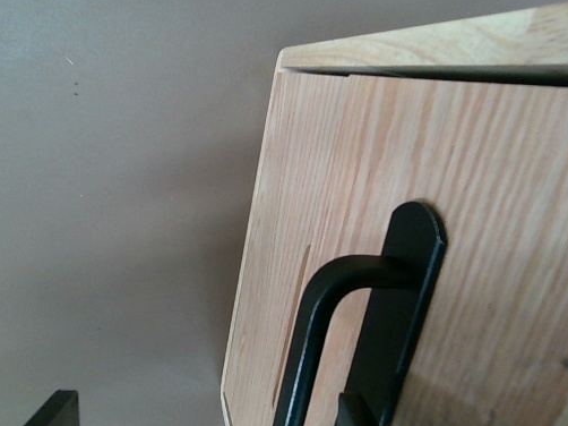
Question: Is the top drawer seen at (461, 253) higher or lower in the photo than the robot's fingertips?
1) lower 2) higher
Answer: 2)

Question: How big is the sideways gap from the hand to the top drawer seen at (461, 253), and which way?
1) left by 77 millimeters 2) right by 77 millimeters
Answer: 2)

